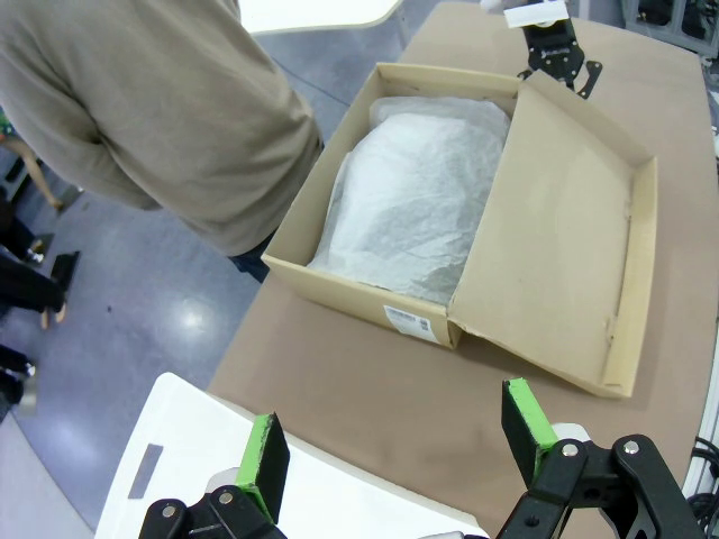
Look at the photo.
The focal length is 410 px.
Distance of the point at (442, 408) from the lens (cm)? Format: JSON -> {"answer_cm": 43.3}
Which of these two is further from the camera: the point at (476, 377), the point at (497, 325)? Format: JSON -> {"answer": "point at (476, 377)"}
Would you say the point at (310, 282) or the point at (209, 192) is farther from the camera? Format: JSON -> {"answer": "point at (209, 192)"}
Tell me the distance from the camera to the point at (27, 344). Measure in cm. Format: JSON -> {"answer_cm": 208.0}
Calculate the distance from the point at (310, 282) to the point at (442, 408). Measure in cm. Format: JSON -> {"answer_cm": 20.3}
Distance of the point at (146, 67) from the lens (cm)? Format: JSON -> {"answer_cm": 42.0}
